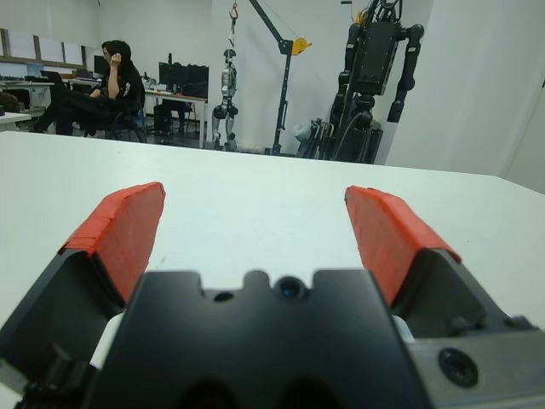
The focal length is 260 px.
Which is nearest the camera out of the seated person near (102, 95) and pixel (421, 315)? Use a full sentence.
Of the two, the seated person near (102, 95) and pixel (421, 315), the one nearest the camera is pixel (421, 315).
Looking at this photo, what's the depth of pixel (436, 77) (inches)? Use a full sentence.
In camera coordinates, pixel (436, 77) has a depth of 90.6 in.
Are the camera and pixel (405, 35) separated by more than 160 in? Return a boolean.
false
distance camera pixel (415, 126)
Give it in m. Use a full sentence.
The depth of pixel (415, 126) is 2.493 m.
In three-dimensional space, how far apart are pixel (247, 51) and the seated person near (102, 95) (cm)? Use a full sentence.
As the crow flies, pixel (247, 51) to the seated person near (102, 95) is 166.1 cm.
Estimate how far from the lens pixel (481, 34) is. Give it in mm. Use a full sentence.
Pixel (481, 34) has a depth from the camera of 2116 mm.
